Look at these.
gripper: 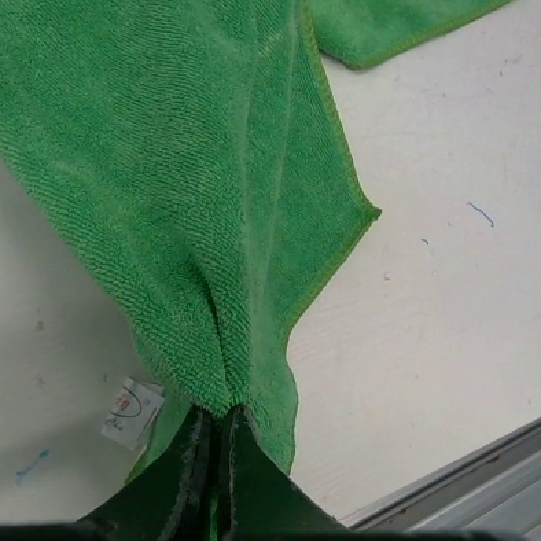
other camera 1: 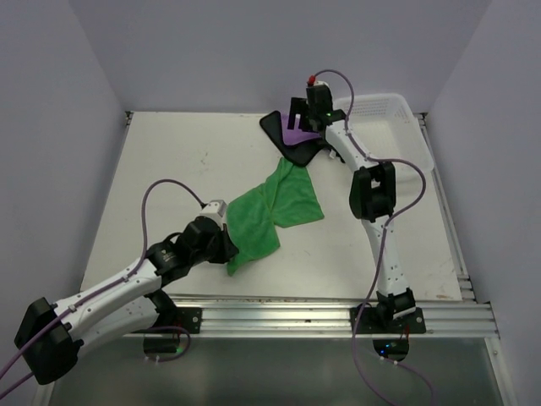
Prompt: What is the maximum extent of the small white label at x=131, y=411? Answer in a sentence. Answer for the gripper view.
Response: In real life, the small white label at x=131, y=411 is about 26 mm long.

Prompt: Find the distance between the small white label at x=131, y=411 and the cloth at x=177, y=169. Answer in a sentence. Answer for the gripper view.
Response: Measured in 3D, the distance from the small white label at x=131, y=411 to the cloth at x=177, y=169 is 98 mm.

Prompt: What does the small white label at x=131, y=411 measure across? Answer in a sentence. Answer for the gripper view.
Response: The small white label at x=131, y=411 is approximately 18 mm in width.

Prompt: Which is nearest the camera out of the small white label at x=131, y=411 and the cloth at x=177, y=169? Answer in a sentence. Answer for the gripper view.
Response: Weighing the small white label at x=131, y=411 against the cloth at x=177, y=169 for camera distance, the nearer is the cloth.

